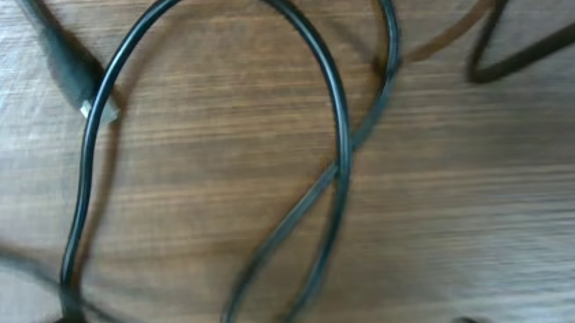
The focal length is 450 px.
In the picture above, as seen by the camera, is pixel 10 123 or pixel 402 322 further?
pixel 402 322

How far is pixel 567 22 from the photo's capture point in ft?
0.46

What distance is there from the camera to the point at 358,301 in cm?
15.4

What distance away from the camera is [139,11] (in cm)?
12.8

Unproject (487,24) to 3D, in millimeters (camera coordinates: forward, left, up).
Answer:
(139, -61, 42)

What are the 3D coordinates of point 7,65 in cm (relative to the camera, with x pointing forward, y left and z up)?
(12.8, 8.1, 2.8)

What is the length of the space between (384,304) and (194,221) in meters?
0.07

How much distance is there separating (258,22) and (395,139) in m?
0.06

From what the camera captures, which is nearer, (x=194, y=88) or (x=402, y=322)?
(x=194, y=88)

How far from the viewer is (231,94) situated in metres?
0.14

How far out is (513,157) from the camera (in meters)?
0.15

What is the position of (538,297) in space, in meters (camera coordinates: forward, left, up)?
(0.161, -0.091, -0.049)

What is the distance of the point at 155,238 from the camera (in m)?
0.14

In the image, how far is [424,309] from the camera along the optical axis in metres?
0.16

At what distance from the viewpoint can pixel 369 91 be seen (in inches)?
5.49

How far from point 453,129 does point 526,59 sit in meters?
0.03

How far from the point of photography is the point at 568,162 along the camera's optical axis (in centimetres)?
15.1

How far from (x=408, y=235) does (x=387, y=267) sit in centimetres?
1.3

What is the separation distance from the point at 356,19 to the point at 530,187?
0.08 metres

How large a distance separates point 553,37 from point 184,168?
0.401 ft
